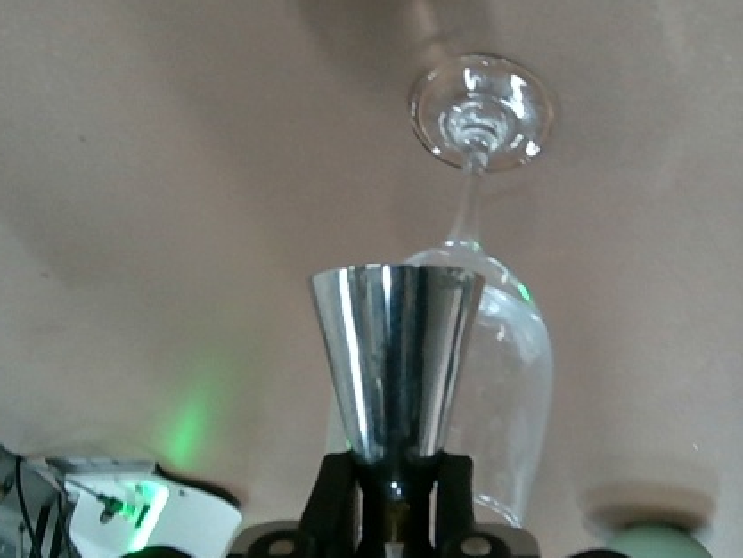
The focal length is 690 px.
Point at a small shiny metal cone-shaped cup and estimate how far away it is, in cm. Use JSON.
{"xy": [394, 323], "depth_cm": 13.9}
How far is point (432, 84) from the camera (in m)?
0.324
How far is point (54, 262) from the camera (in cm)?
49.0
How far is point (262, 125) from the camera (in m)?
0.359
